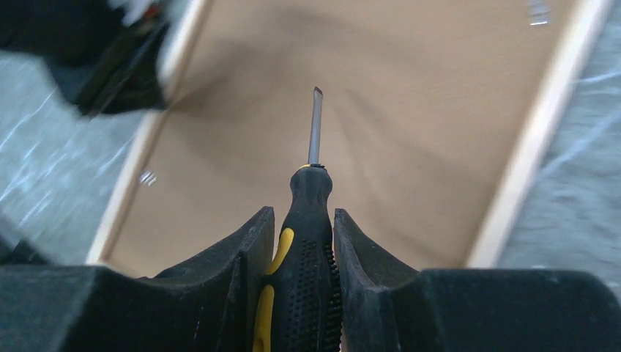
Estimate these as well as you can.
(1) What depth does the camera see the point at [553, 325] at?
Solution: 3.0 cm
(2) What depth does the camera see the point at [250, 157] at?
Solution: 29.0 cm
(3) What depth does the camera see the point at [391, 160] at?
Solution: 25.4 cm
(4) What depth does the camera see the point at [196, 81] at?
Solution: 31.5 cm
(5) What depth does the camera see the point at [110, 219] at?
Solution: 32.9 cm
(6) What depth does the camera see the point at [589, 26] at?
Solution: 22.7 cm
